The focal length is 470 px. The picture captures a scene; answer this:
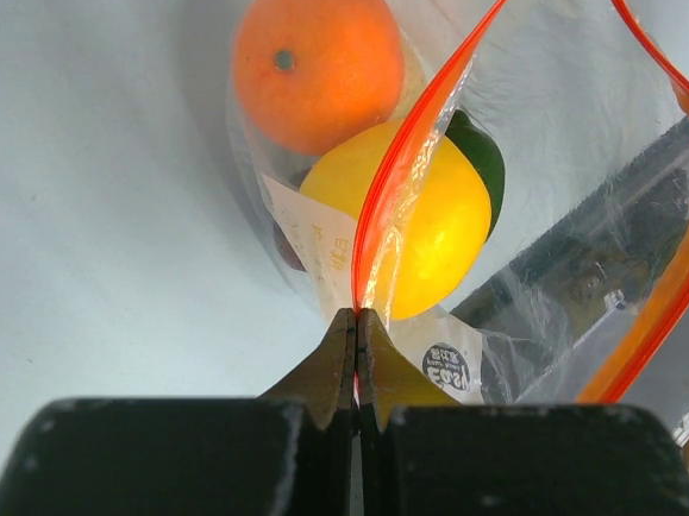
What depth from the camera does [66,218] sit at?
0.842 feet

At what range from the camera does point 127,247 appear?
276mm

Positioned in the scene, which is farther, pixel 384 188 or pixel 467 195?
pixel 467 195

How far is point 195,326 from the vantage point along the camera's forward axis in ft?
1.015

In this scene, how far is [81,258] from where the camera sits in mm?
266

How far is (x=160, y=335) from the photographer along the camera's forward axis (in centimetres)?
30.0

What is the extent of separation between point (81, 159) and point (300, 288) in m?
0.158

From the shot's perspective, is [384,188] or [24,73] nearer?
[384,188]

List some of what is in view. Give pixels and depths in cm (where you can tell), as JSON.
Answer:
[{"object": "orange fruit", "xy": [318, 58]}, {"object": "yellow fruit", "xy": [437, 225], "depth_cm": 18.6}]

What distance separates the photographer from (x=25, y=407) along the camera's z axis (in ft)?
0.900

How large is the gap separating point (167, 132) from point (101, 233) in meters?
0.068

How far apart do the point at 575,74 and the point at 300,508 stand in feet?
1.664

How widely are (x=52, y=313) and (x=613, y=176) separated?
1.751ft

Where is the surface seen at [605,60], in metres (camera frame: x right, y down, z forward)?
(0.262, -0.200, 0.457)

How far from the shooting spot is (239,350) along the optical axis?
331 millimetres

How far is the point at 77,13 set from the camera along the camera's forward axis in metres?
0.234

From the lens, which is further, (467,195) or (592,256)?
(592,256)

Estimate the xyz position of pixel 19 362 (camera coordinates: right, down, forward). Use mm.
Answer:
(-183, 59, 266)
